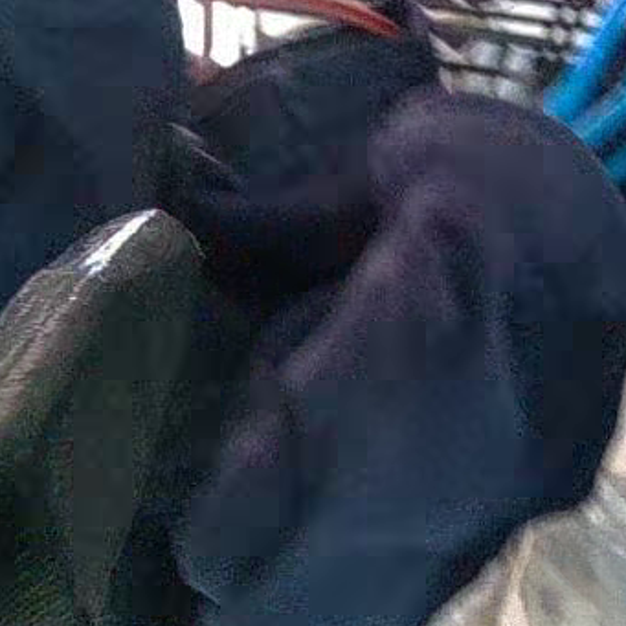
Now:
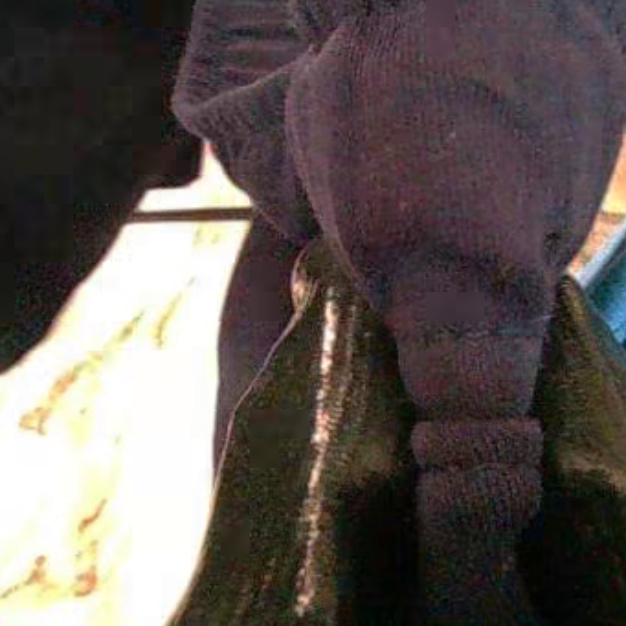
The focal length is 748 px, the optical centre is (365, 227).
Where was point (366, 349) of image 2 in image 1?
moved
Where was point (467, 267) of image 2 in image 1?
moved
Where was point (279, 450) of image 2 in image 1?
on the gripper
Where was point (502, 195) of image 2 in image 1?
moved
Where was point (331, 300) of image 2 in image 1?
moved
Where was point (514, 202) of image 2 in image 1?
moved
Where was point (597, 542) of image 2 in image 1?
on the gripper
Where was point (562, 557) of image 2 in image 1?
on the gripper
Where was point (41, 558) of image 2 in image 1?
out of view
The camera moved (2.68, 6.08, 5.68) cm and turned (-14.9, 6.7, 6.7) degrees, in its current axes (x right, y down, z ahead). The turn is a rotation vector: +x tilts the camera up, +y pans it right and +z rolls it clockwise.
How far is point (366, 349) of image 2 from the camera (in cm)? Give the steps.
Match in image 1: it moved, so can't triangulate
Depth ≈ 6.3 cm
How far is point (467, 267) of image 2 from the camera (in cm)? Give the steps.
Match in image 1: it moved, so can't triangulate
Depth ≈ 6.1 cm
